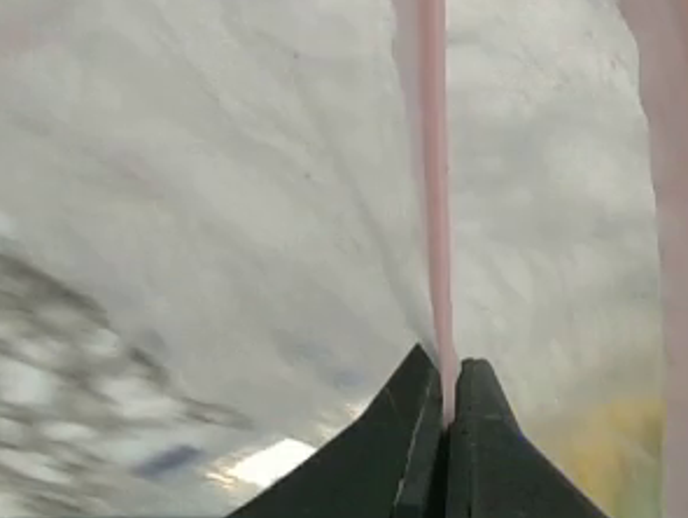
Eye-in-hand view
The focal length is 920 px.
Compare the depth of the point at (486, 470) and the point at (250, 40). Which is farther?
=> Of the pair the point at (486, 470) and the point at (250, 40), the one farther out is the point at (250, 40).
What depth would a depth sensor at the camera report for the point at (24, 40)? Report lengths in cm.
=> The point at (24, 40) appears at a camera distance of 55.4 cm.
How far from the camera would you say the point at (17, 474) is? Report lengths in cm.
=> The range from the camera to the point at (17, 474) is 49.6 cm.
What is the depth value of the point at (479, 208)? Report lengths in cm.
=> In camera coordinates, the point at (479, 208) has a depth of 64.2 cm.
